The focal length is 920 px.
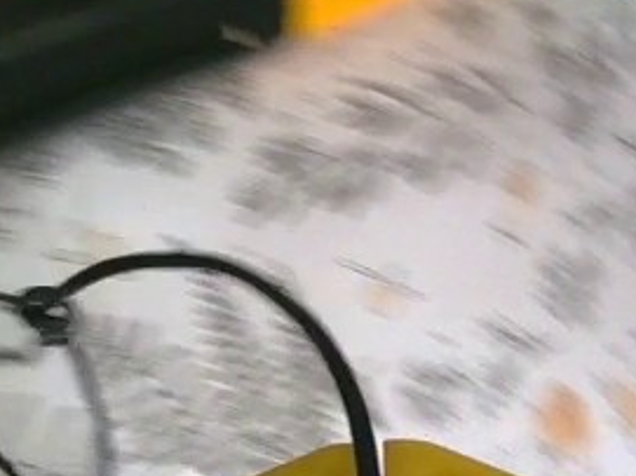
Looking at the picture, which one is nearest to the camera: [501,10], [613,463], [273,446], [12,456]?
[12,456]

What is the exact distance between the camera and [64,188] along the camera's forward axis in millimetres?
216

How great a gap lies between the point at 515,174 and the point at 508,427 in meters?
0.076

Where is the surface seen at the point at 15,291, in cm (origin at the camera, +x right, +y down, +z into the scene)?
(-6.7, 1.2, 20.6)

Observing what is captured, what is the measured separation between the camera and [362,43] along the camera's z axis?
0.868 ft

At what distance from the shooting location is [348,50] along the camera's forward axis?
262 millimetres

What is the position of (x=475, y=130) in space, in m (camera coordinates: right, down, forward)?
(0.048, -0.033, 0.275)

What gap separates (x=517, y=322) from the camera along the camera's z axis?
0.264 meters

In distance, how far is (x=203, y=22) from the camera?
0.656 feet

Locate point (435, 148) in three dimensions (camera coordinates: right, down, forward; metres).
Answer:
(0.035, -0.026, 0.267)

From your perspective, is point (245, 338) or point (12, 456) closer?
point (12, 456)

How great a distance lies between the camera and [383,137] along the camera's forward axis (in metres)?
0.259

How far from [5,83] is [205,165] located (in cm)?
6.6

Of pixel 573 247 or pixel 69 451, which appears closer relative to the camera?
pixel 69 451

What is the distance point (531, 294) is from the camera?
10.59 inches

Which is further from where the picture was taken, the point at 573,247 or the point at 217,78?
the point at 573,247

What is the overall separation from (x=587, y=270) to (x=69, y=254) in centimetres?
15.6

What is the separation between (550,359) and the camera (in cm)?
26.6

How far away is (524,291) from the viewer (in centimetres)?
26.8

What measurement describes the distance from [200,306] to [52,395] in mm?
39

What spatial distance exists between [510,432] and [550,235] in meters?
0.062

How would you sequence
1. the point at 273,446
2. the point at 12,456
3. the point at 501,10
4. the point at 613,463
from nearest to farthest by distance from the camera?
the point at 12,456 → the point at 273,446 → the point at 613,463 → the point at 501,10

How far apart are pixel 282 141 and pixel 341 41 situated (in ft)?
0.128
